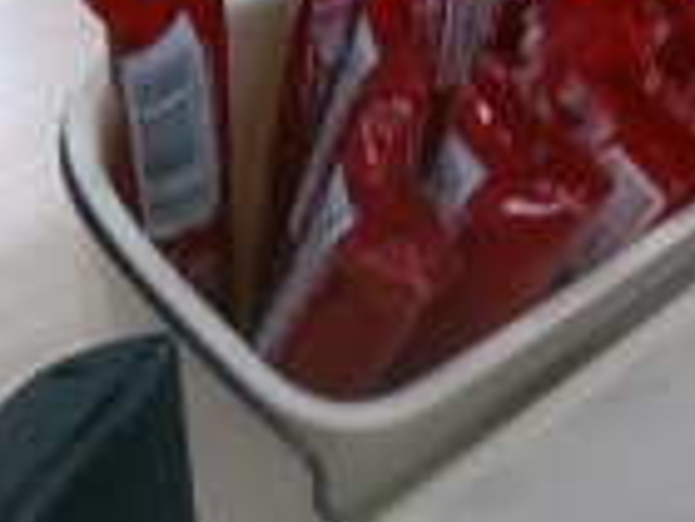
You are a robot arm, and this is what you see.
Input: From the camera, how far is the point at (498, 435)? I need it in centimetres.
Output: About 13.4 cm
Input: Depth of the point at (424, 345) from the viewer? I need it in centimetres.
Output: About 14.0 cm
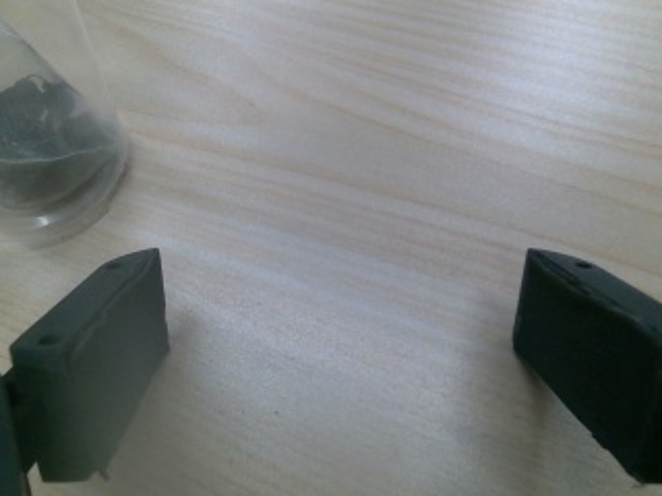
Input: From the camera, how far is the point at (288, 112)? I need it in centimetres.
Output: About 14.3 cm
Input: Depth of the point at (538, 172) from the viewer? I need it in centimetres.
Output: About 13.6 cm
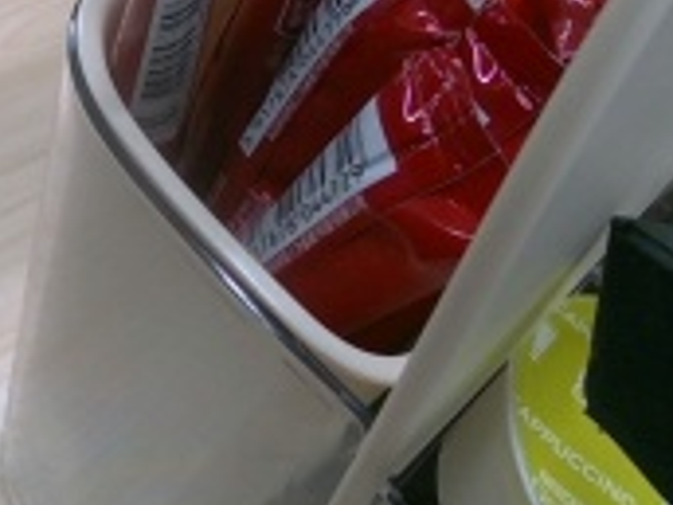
Input: From the camera, how far is the white cup at (158, 385)? I need it in centimetres.
Output: About 12.0 cm
Input: Depth of the point at (174, 385) from the viewer? I need it in centimetres.
Output: About 11.6 cm
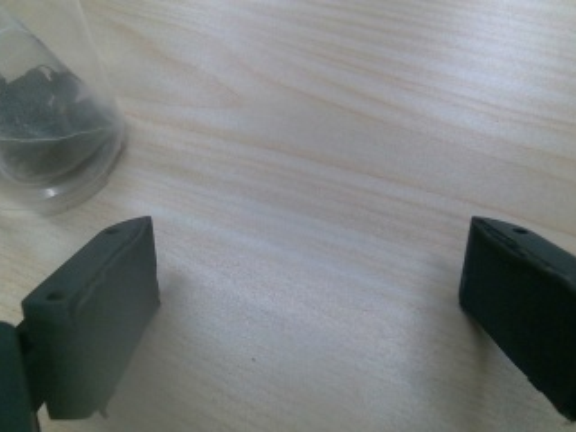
Input: From the camera, how far is the point at (396, 180)? I need it in centimetres.
Output: About 12.8 cm
Input: Depth of the point at (92, 162) from the viewer? I need it in centimetres.
Output: About 12.5 cm
